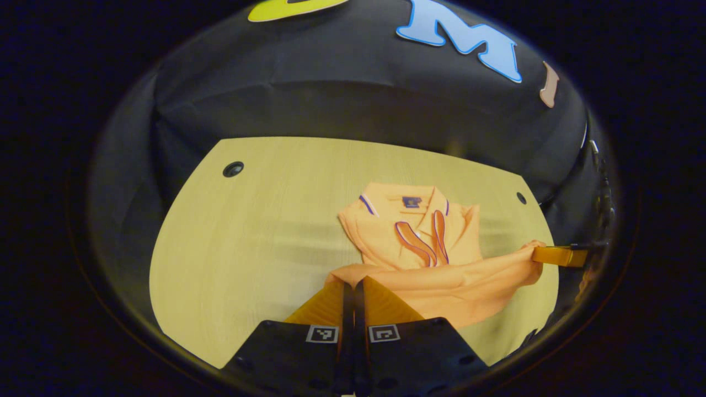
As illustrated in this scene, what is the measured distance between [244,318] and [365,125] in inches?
22.52

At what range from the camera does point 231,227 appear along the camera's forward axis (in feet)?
1.137

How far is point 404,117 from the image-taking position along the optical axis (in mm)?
399

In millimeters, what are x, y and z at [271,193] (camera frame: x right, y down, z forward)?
(-203, -25, 405)

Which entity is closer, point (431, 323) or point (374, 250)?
point (431, 323)

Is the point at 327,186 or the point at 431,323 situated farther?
the point at 327,186

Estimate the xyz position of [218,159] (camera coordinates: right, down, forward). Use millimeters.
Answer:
(-460, -165, 457)

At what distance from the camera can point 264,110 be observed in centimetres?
36.2

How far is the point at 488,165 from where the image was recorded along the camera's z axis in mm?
520

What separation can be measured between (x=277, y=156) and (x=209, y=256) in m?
0.365

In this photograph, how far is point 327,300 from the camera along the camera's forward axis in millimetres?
103

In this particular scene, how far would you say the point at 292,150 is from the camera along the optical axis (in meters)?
0.484

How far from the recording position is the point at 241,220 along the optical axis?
0.362m

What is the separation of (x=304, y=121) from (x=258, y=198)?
0.254 meters

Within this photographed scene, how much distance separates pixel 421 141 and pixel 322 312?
517mm

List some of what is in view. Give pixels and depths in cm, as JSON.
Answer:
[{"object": "table", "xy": [248, 231], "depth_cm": 34.4}]

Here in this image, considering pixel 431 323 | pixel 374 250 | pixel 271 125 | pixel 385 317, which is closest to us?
pixel 431 323

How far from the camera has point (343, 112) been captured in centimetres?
38.9
